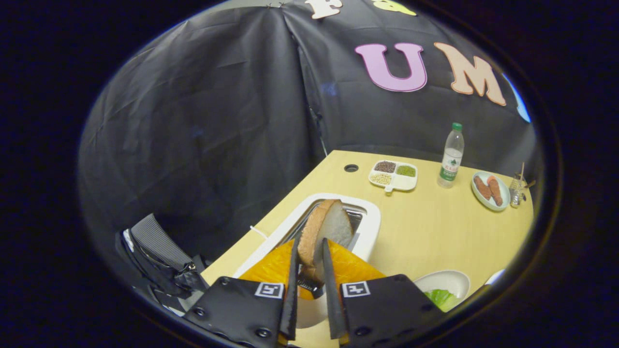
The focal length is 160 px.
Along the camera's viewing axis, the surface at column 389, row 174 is 49 cm out.
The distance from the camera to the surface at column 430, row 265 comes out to 21 cm.
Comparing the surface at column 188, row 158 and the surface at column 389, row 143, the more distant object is the surface at column 389, row 143.
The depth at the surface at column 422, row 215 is 34 cm.
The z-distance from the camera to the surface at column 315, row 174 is 62 cm.
